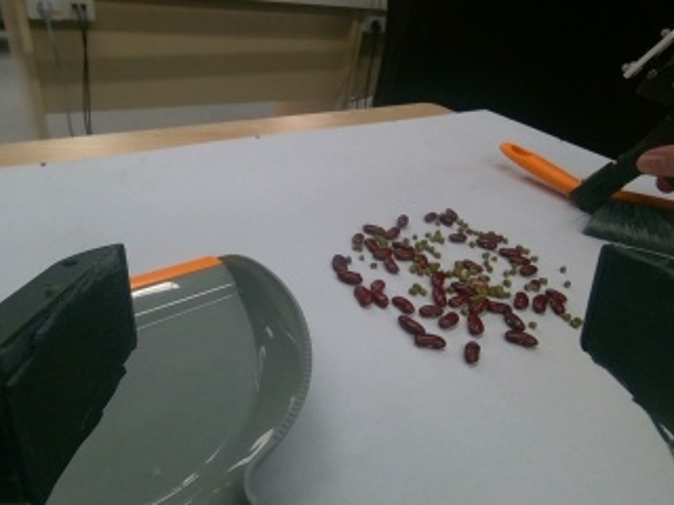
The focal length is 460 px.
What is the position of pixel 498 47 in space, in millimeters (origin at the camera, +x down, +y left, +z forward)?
(-481, -376, 1089)

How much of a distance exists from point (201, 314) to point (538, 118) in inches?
38.95

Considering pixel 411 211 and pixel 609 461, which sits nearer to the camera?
pixel 609 461

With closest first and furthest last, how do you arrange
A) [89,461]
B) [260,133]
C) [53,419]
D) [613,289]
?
1. [53,419]
2. [613,289]
3. [89,461]
4. [260,133]

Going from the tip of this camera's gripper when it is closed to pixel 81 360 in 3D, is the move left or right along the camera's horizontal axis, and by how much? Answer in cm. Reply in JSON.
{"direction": "left", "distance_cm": 4.3}

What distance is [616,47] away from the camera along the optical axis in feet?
2.778

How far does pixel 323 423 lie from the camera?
7.79 inches

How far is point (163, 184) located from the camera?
356 millimetres

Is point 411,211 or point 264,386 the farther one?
point 411,211

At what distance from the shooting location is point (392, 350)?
0.244 meters

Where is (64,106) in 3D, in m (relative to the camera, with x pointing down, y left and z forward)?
(-0.449, 0.836, 1.345)

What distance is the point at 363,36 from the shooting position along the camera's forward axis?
5.727 feet

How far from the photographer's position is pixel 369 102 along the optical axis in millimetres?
1834

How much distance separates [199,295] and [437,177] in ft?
0.935

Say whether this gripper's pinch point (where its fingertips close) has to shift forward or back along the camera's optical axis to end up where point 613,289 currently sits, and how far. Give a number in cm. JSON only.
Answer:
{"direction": "back", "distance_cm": 2.3}

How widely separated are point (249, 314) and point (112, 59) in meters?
1.426

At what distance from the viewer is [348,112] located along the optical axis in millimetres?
654

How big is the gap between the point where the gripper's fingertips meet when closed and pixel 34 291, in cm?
6.7

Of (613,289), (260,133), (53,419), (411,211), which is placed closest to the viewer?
(53,419)

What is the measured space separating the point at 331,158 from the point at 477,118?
30.9 cm

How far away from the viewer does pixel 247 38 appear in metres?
1.537

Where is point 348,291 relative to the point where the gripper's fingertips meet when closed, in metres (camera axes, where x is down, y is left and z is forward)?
(0.022, -0.004, 0.167)

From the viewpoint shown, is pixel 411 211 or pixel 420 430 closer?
pixel 420 430

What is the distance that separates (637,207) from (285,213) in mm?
334

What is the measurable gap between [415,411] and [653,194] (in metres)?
0.436

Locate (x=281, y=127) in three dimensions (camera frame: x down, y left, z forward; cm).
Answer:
(-15.6, 7.0, 56.6)

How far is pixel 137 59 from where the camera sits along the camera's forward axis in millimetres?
1388
